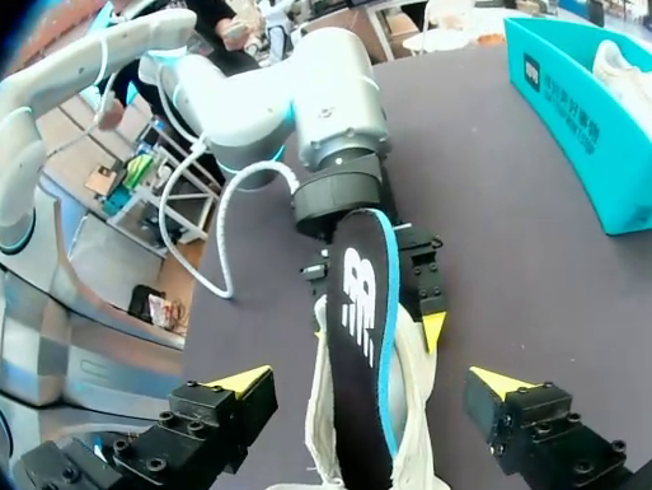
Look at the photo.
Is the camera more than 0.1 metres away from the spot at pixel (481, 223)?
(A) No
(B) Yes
(B) Yes
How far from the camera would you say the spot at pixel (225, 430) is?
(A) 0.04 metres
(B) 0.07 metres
(B) 0.07 metres
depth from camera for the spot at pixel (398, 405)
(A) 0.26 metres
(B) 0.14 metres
(B) 0.14 metres
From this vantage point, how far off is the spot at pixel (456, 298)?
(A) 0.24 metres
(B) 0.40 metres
(A) 0.24 metres
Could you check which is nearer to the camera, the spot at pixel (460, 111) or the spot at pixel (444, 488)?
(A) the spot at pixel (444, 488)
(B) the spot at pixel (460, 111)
(A) the spot at pixel (444, 488)
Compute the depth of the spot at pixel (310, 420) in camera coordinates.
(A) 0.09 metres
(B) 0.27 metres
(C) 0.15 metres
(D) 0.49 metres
(C) 0.15 metres
